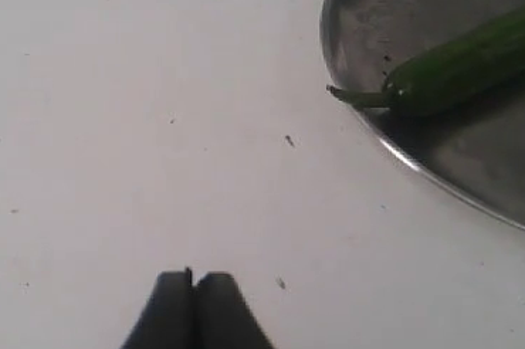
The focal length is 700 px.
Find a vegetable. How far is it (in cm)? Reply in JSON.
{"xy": [451, 73], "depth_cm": 31.6}
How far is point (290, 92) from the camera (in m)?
0.35
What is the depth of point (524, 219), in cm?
28.9
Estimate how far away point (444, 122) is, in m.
0.33
